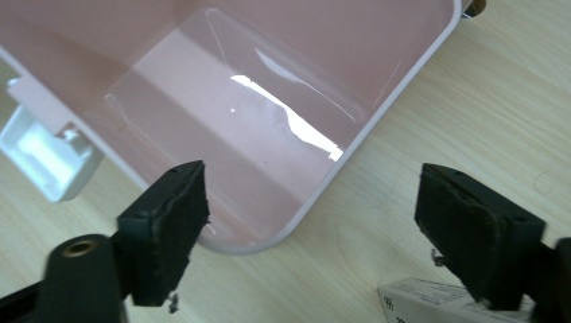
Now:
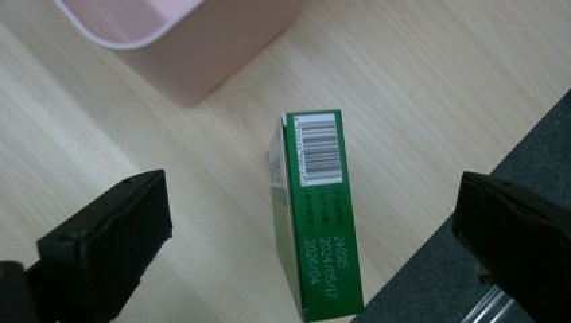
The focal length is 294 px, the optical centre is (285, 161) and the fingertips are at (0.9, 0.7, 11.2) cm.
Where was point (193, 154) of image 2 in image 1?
[286, 306]
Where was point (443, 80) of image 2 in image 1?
[569, 161]
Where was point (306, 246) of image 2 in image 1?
out of view
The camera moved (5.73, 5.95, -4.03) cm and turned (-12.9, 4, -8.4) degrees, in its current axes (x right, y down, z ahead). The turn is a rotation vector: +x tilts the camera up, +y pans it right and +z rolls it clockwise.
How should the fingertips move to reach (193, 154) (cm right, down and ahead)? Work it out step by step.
Same point in image 1: (286, 306)
Lens distortion: small
Corrected for the turn = (286, 306) rotated by (12.9, -4, 8.4) degrees = (251, 229)
Disparity in y = 229 − 154 = 75 px
Pixels from centre = 229 − 161 = 68 px
Depth = (focal length × move down − pixels from centre × move ahead) ÷ disparity = (294 × 5.95 − 68 × (-4.03)) ÷ 75 = (1749.3 − (-274.04)) ÷ 75 = 2023.34 ÷ 75 = 27.0 cm
Right of the camera = (x − centre x) × depth ÷ focal length = (193 − 285) × 27.0 ÷ 294 = -8.4 cm
Down from the camera = (y − centre y) × depth ÷ focal length = (154 − 161) × 27.0 ÷ 294 = -0.6 cm
From the fingertips = (right, down, depth) − fingertips = (-8.4, -0.6, 27.0) − (0.9, 0.7, 11.2) = (-9.3, -1.3, 15.8) cm
Would closing now pinch that exact spot? no
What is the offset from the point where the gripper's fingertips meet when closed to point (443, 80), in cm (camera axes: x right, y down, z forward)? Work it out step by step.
Same point in image 1: (569, 161)
Lens distortion: small
Corrected for the turn = (569, 161) rotated by (12.9, -4, 8.4) degrees = (536, 134)
Disparity in x = 536 − 443 = 93 px
Pixels from centre = 536 − 285 = 251 px
Depth = (focal length × move right − pixels from centre × move ahead) ÷ disparity = (294 × 5.73 − 251 × (-4.03)) ÷ 93 = (1684.62 − (-1011.53)) ÷ 93 = 2696.15 ÷ 93 = 29.0 cm
Right of the camera ≈ 15.9 cm
Down from the camera ≈ -8.0 cm
From the fingertips = (right, down, depth) − fingertips = (15.9, -8.0, 29.0) − (0.9, 0.7, 11.2) = (15.0, -8.7, 17.8) cm
Would closing now pinch that exact spot? no
